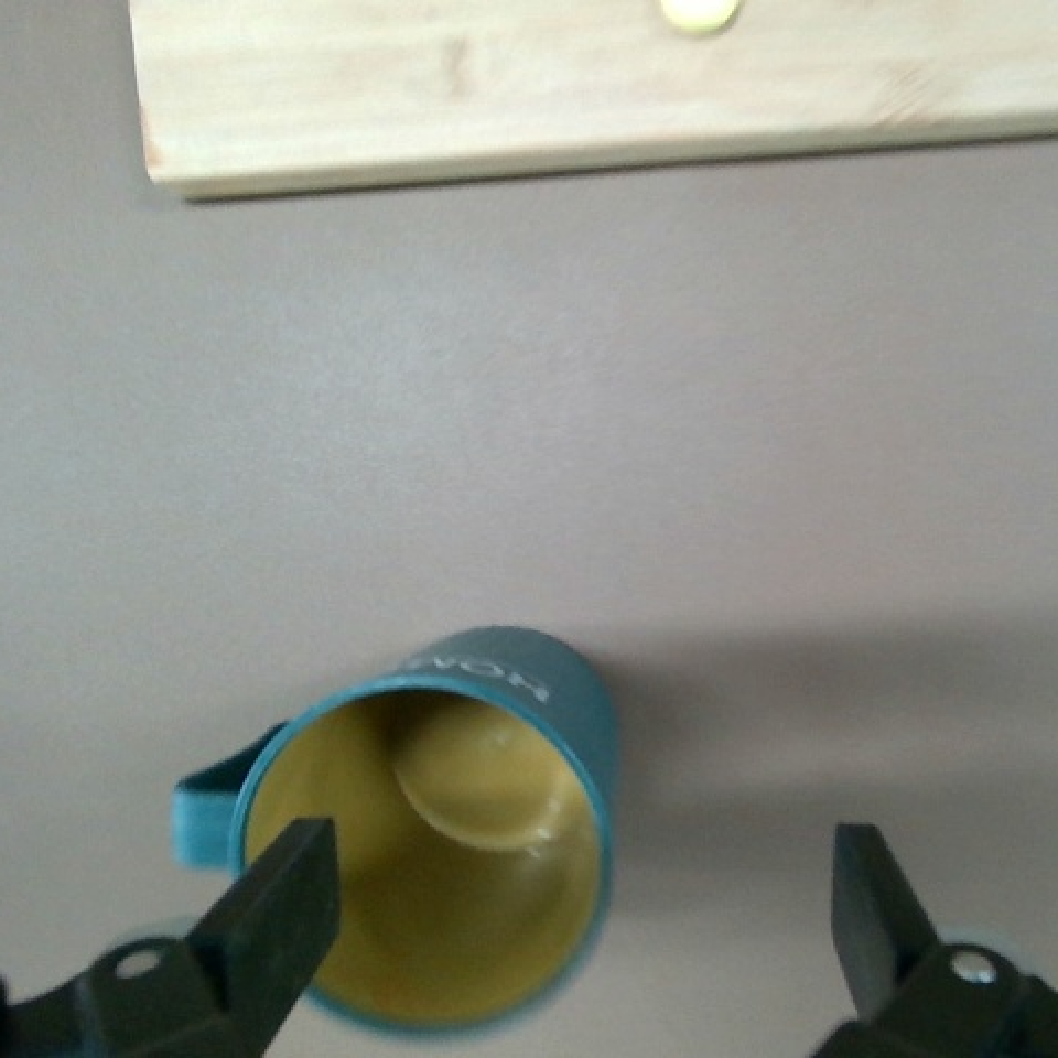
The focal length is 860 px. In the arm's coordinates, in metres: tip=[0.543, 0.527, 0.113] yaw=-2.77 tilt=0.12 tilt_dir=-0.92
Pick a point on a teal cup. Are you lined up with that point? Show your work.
Teal cup: pixel (424, 847)
Where the gripper would land: (614, 765)
Gap right in the picture ~ -0.065 m
Gap up in the picture ~ -0.040 m
Picture right, in the arm's axes = (cos(yaw), sin(yaw)) = (cos(-2.77), sin(-2.77)) = (-0.932, -0.363)
Picture up, in the arm's axes = (-sin(yaw), cos(yaw)) = (0.363, -0.932)
Move = gap right * picture right + gap up * picture up = -0.065 * (-0.932, -0.363) + (-0.040) * (0.363, -0.932) = (0.046, 0.061) m
Goal = tip + move = (0.543, 0.527) + (0.046, 0.061) = (0.589, 0.588) m
Distance to move = sqrt(0.046**2 + 0.061**2) = 0.076 m
Lined up (within 0.02 m)? 0.076 >= 0.02, so no
